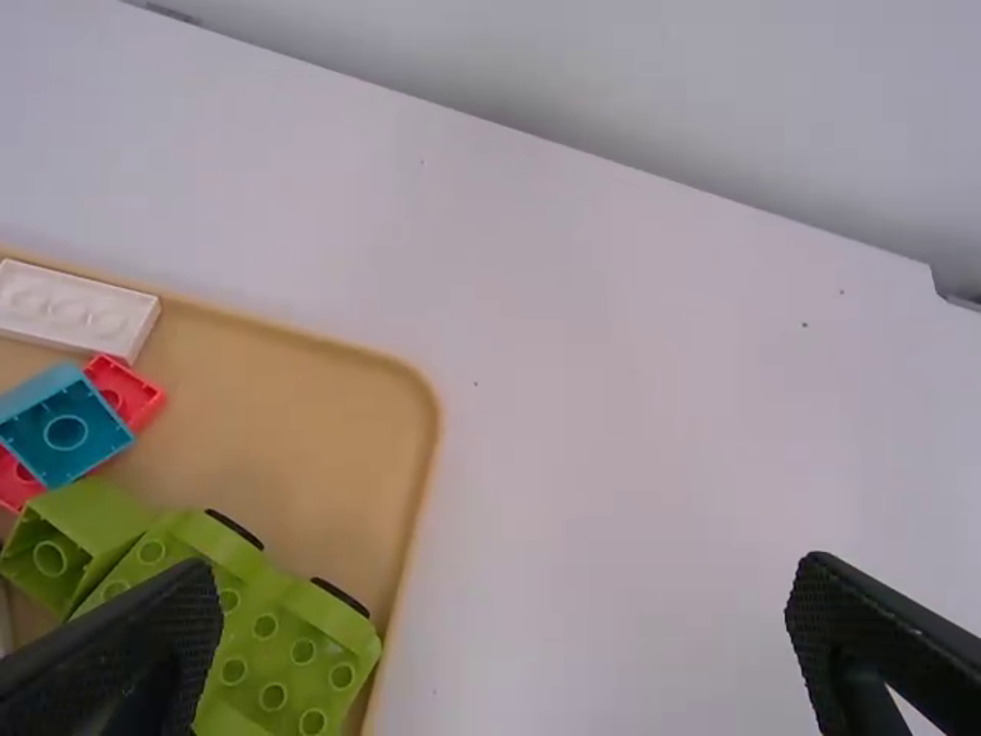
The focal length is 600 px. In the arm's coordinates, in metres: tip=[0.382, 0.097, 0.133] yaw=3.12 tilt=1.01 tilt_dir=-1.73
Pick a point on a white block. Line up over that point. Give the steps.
White block: at (49, 307)
Where the gripper would land: (416, 674)
Error right in the picture ~ -0.168 m
Error up in the picture ~ 0.135 m
Picture right, in the arm's axes = (cos(yaw), sin(yaw)) = (cos(3.12), sin(3.12)) = (-1.000, 0.022)
Picture up, in the arm's axes = (-sin(yaw), cos(yaw)) = (-0.022, -1.000)
Move = error right * picture right + error up * picture up = -0.168 * (-1.000, 0.022) + 0.135 * (-0.022, -1.000) = (0.165, -0.139) m
New position = tip + move = (0.382, 0.097) + (0.165, -0.139) = (0.547, -0.042) m
Length of the move = sqrt(0.165**2 + (-0.139)**2) = 0.216 m
Already lined up (within 0.02 m)? 0.216 >= 0.02, so no
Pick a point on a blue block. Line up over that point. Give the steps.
Blue block: at (59, 425)
Where the gripper would land: (416, 674)
Error right in the picture ~ -0.137 m
Error up in the picture ~ 0.075 m
Picture right, in the arm's axes = (cos(yaw), sin(yaw)) = (cos(3.12), sin(3.12)) = (-1.000, 0.022)
Picture up, in the arm's axes = (-sin(yaw), cos(yaw)) = (-0.022, -1.000)
Move = error right * picture right + error up * picture up = -0.137 * (-1.000, 0.022) + 0.075 * (-0.022, -1.000) = (0.135, -0.078) m
New position = tip + move = (0.382, 0.097) + (0.135, -0.078) = (0.517, 0.019) m
Length of the move = sqrt(0.135**2 + (-0.078)**2) = 0.156 m
Already lined up (within 0.02 m)? 0.156 >= 0.02, so no
